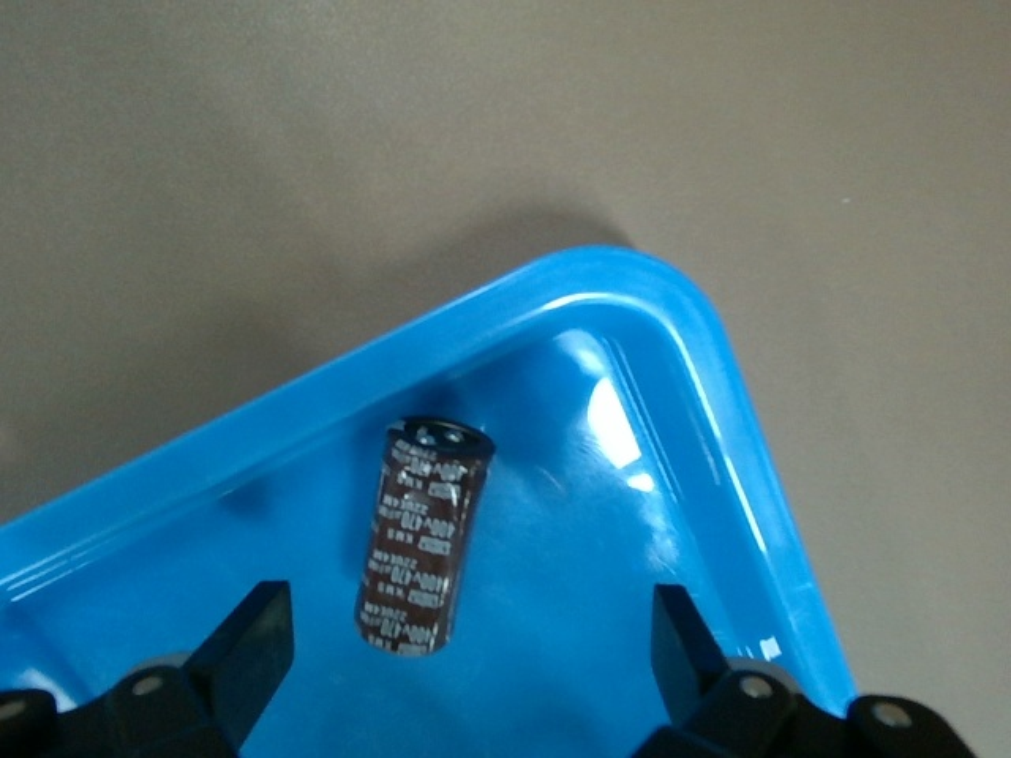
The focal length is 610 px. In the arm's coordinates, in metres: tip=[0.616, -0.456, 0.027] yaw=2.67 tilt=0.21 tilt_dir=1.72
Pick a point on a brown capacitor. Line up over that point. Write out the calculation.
Brown capacitor: at (417, 539)
Where the gripper would land: (465, 558)
Error right in the picture ≈ -0.014 m
Error up in the picture ≈ 0.022 m
Picture right, in the arm's axes = (cos(yaw), sin(yaw)) = (cos(2.67), sin(2.67)) = (-0.891, 0.454)
Picture up, in the arm's axes = (-sin(yaw), cos(yaw)) = (-0.454, -0.891)
Move = error right × picture right + error up × picture up = -0.014 × (-0.891, 0.454) + 0.022 × (-0.454, -0.891) = (0.002, -0.026) m
New position = tip + move = (0.616, -0.456) + (0.002, -0.026) = (0.618, -0.482) m
Distance to move = √(0.002² + (-0.026)²) = 0.026 m
Lined up before moving (within 0.02 m)? 0.026 ≥ 0.02, so no
